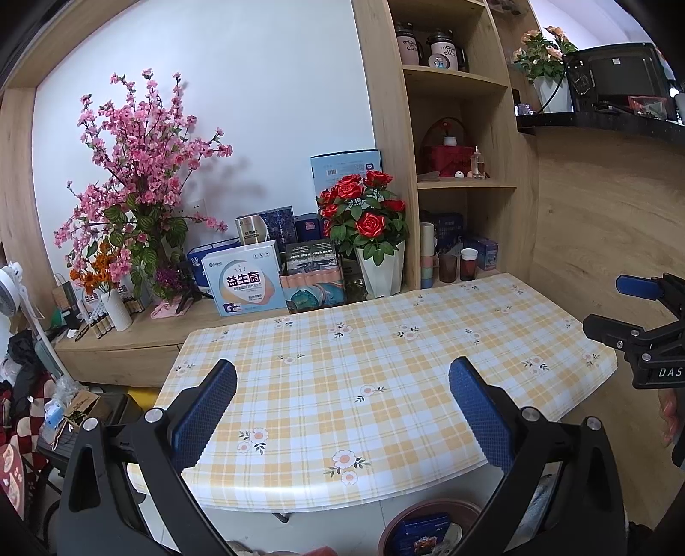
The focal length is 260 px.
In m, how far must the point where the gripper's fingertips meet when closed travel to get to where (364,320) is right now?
0.627

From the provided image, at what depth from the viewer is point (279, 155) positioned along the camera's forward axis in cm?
97.0

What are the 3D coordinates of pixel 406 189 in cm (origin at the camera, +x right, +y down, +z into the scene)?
(20.4, -29.4, 76.4)

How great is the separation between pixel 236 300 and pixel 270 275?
0.165 metres

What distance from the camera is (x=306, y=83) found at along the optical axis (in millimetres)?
846

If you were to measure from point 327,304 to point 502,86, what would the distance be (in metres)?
0.997

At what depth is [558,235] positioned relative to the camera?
27.39 inches

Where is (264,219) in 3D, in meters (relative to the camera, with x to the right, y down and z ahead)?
(-0.275, -0.234, 0.907)

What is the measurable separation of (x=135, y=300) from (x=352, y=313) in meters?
1.082

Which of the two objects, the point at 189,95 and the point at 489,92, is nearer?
the point at 489,92

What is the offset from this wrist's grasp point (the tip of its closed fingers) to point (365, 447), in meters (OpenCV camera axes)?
(0.043, 0.247, 0.260)

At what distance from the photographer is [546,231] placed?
759 millimetres

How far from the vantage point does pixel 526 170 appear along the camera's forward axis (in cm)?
71.1

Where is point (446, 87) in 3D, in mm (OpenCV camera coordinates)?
(388, -721, 706)

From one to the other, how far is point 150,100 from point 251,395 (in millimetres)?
1189

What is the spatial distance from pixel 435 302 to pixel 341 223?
37.8 centimetres

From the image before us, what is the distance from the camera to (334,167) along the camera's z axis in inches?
36.81

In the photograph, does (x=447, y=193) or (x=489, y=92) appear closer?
(x=489, y=92)

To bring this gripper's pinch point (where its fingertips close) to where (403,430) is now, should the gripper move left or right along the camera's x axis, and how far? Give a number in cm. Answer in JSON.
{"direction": "right", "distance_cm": 11.2}

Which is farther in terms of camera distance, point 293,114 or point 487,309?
point 293,114

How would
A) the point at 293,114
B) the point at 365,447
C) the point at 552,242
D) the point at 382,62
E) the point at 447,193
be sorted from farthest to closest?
the point at 447,193, the point at 293,114, the point at 552,242, the point at 382,62, the point at 365,447

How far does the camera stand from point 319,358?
62.7 centimetres

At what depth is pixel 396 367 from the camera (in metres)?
0.564

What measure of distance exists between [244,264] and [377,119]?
2.417ft

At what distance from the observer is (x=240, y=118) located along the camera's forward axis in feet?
2.874

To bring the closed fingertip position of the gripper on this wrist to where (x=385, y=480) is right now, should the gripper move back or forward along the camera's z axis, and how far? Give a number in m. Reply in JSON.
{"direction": "forward", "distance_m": 0.199}

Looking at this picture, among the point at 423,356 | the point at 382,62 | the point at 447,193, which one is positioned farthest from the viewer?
the point at 447,193
